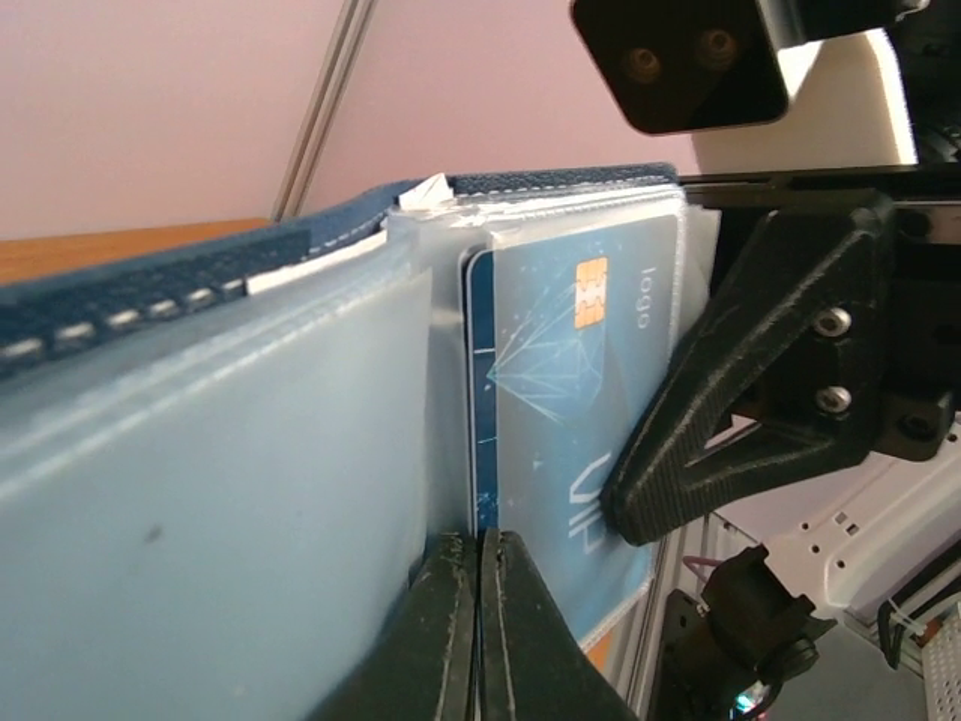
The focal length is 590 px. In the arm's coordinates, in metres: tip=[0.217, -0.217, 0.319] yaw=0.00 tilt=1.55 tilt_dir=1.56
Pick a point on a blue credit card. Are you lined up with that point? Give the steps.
Blue credit card: at (568, 314)
Where the gripper would land, going straight down: (479, 564)
Error right in the picture: about -0.003 m
Error up in the picture: about 0.017 m
Picture right, in the arm's axes = (cos(yaw), sin(yaw)) = (cos(0.00), sin(0.00)) = (1.000, 0.000)
Picture up, in the arm's axes = (-sin(yaw), cos(yaw)) = (0.000, 1.000)
Move = error right * picture right + error up * picture up = -0.003 * (1.000, 0.000) + 0.017 * (0.000, 1.000) = (-0.003, 0.017) m
Target = tip + move = (0.217, -0.217) + (-0.003, 0.017) = (0.214, -0.200) m
Distance to move = sqrt((-0.003)^2 + 0.017^2) = 0.017 m
Lined up (within 0.02 m)? 0.017 < 0.02, so yes
